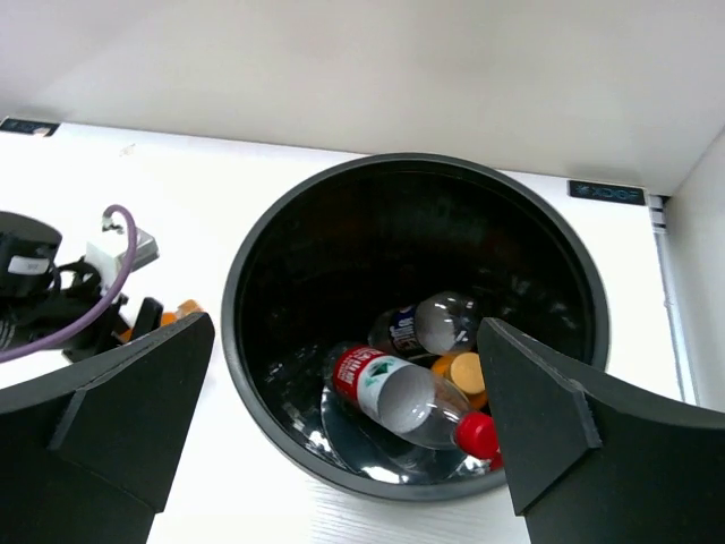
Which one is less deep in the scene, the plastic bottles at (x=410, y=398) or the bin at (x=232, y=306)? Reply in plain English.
Comparing how far the plastic bottles at (x=410, y=398) and the bin at (x=232, y=306) are from the camera, the nearer is the bin.
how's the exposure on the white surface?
The white surface is very bright and looks overexposed, with little detail visible.
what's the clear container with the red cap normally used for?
Holding a drink
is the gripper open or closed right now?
The gripper is open, with its two jaws spread well apart.
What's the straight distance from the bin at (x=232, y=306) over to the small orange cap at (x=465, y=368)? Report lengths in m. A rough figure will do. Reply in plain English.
The estimated distance from the small orange cap at (x=465, y=368) to the bin at (x=232, y=306) is 0.22 m.
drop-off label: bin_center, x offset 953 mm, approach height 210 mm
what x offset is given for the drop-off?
953 mm
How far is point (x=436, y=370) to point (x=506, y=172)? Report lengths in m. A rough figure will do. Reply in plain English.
The segment joining point (x=436, y=370) and point (x=506, y=172) has a length of 0.40 m.
